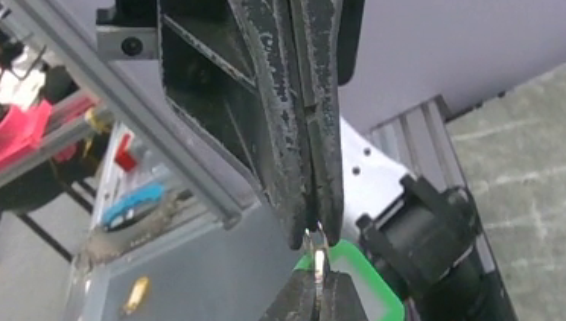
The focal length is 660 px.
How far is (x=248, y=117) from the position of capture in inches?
6.72

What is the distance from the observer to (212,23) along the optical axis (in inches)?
7.16

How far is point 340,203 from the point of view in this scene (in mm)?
142

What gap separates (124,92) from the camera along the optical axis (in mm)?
748

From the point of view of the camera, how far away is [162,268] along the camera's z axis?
88.3 cm

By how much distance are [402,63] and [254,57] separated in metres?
0.65

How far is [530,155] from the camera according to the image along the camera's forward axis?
66.8 centimetres

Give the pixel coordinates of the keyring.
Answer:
(317, 253)

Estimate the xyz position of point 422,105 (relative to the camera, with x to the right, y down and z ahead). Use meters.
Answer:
(0.174, -0.068, 0.814)

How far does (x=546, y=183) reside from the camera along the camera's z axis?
63.1 cm

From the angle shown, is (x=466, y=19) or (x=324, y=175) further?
(x=466, y=19)

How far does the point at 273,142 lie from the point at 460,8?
642mm

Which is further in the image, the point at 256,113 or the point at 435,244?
the point at 435,244

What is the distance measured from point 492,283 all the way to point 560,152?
165 mm

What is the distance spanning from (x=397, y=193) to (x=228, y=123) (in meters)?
0.35

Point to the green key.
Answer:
(373,291)

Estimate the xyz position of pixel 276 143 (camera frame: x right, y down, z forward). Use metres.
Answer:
(-0.001, -0.003, 0.143)

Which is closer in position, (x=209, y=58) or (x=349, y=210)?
(x=209, y=58)

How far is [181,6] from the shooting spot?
0.598 feet
